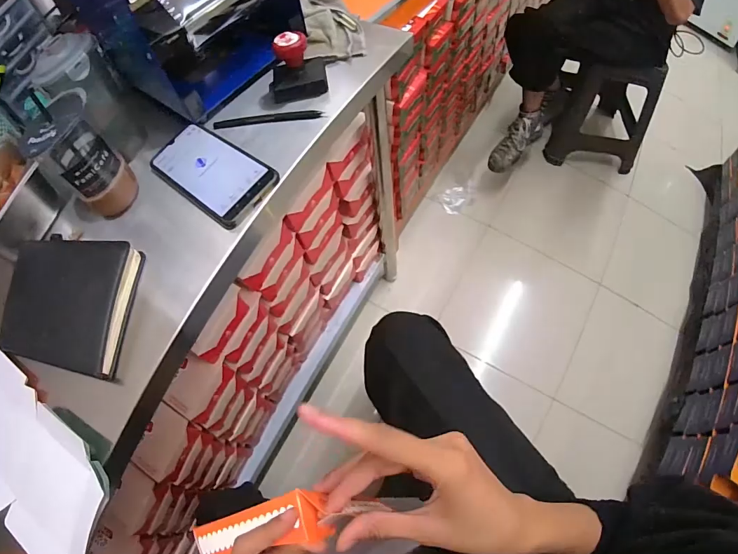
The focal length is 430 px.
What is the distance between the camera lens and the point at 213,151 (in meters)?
0.449

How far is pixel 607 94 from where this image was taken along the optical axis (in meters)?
1.478

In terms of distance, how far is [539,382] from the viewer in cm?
114.8

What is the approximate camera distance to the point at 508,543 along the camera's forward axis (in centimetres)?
21.6

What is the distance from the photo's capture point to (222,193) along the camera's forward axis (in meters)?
0.422

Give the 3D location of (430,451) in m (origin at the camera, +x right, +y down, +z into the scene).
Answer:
(0.033, 0.094, 0.217)

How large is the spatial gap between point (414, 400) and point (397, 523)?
1.105 ft

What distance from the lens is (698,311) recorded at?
40.25 inches

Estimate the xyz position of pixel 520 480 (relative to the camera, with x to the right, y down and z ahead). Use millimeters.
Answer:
(195, 259, 484)

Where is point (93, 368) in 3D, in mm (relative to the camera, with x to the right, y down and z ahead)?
(-276, 83, 356)

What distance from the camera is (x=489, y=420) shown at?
21.80 inches

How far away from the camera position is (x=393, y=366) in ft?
1.973

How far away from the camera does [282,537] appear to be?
0.223 m

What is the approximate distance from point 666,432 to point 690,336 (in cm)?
33.1

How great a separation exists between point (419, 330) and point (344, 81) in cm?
36.0

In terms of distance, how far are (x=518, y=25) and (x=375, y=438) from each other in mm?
1054
